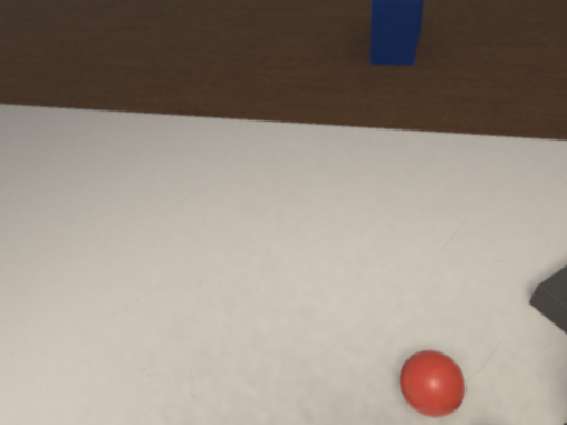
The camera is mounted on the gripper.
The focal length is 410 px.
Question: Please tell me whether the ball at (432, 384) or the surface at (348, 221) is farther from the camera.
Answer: The surface at (348, 221).

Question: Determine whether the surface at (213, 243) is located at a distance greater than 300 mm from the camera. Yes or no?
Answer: Yes.

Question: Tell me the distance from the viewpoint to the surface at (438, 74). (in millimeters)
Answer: 2003 mm.

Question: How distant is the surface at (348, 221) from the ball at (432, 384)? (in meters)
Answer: 0.196 m.

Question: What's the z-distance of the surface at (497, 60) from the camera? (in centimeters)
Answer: 203.5 cm.

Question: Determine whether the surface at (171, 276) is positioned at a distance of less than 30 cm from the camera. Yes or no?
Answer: No.

